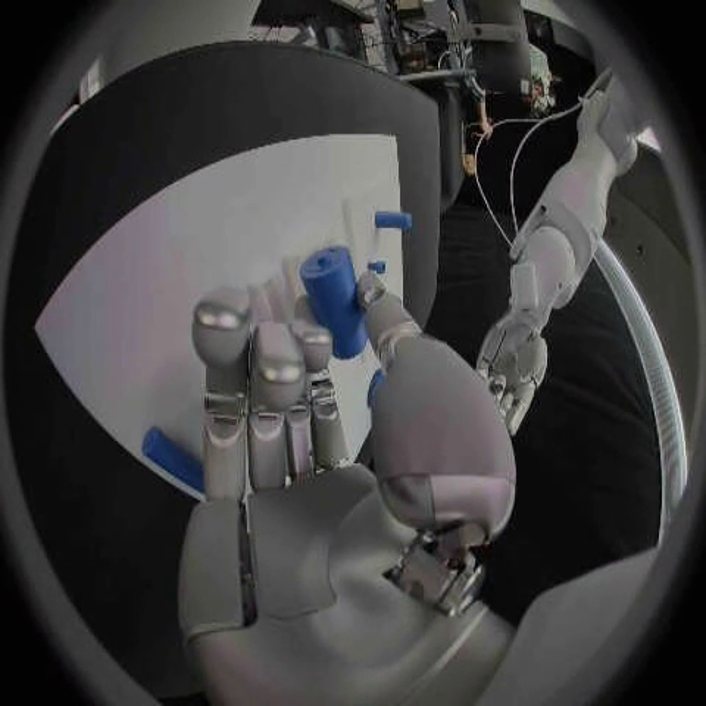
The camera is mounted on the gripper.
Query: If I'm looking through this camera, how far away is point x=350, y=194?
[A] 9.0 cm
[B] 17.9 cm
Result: B
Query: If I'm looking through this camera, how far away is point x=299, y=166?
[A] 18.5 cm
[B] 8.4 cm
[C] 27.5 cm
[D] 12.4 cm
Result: D
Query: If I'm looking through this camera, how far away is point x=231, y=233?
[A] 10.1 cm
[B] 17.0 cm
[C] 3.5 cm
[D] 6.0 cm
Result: A
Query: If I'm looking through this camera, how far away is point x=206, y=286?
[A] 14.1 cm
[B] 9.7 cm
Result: B
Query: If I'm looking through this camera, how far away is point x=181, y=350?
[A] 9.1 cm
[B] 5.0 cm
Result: A
